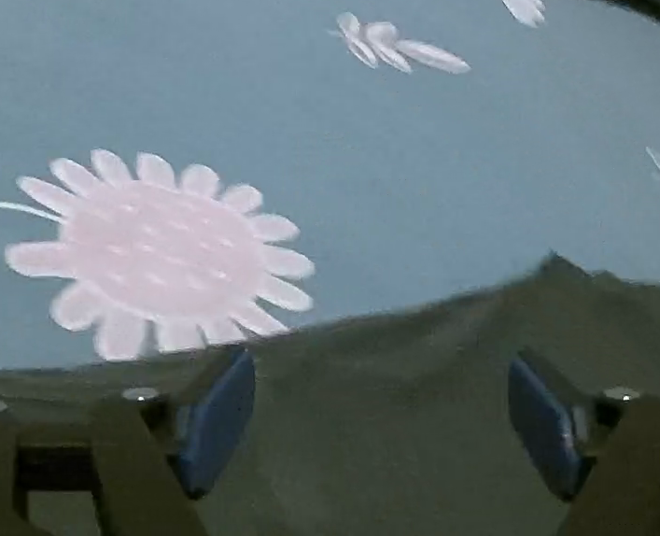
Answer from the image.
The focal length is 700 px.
Estimate the distance that separates the spot at pixel (321, 464) and the blue flowered bed sheet located at (111, 17). In meters, please. Answer "none" if you can't see it. -> That's roughly 0.335 m.
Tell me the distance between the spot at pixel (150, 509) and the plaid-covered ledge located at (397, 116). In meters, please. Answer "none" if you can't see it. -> none
Which one is closer to the lens, the spot at pixel (653, 169) or the spot at pixel (16, 306), in this image? -> It looks like the spot at pixel (16, 306) is nearer.
